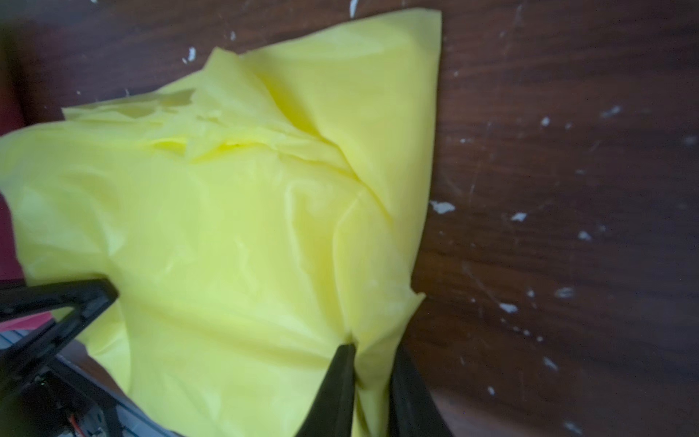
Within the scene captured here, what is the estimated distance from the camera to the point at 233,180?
91 mm

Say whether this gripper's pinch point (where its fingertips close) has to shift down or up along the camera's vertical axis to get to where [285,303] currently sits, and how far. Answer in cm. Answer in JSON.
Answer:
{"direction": "up", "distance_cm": 2.0}

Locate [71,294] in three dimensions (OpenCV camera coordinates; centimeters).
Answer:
(-14.4, 3.5, 12.3)

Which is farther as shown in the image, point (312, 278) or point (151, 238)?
point (151, 238)

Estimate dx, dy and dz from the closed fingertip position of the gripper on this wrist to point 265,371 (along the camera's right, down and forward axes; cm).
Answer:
(-4.5, 1.2, 1.3)

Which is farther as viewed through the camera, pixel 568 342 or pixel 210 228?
pixel 210 228

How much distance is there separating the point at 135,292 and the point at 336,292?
0.119 metres

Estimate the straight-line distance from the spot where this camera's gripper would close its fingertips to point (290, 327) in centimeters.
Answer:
3.4

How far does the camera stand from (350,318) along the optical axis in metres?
0.089

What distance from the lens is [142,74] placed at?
0.428 feet

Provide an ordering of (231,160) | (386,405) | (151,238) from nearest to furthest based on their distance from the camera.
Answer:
(386,405), (231,160), (151,238)

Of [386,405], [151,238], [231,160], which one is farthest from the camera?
[151,238]

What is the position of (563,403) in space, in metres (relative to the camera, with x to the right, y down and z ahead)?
(0.068, 0.057, 0.080)

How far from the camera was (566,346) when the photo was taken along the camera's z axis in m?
0.077

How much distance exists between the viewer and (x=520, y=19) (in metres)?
0.068

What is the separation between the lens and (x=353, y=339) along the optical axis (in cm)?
8.7

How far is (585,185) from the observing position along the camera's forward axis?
69mm

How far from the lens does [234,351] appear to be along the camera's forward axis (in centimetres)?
11.1

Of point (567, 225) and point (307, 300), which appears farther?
point (307, 300)

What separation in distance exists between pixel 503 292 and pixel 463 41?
7.5cm

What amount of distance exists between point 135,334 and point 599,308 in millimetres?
214

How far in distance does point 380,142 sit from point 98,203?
14.9 cm

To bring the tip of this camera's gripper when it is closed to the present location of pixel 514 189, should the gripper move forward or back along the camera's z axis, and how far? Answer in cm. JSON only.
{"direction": "back", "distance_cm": 1.9}

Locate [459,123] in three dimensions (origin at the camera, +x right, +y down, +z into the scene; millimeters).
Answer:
(33, -29, 78)

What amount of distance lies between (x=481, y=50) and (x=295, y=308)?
0.339 feet

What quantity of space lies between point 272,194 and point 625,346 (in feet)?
0.388

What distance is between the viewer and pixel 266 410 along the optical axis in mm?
111
